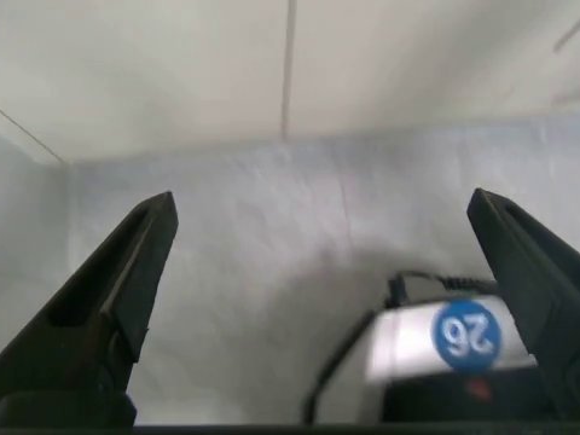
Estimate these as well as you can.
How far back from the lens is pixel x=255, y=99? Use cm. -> Somewhere near 60.0 centimeters.
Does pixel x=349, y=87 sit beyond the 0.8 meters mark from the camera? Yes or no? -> No.
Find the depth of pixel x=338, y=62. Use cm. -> 53.9 centimeters, roughly.
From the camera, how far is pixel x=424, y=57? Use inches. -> Around 21.9 inches.
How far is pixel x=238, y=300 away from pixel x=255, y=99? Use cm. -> That's roughly 39.3 centimeters.
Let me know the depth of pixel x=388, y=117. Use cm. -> Roughly 73.5 centimeters.
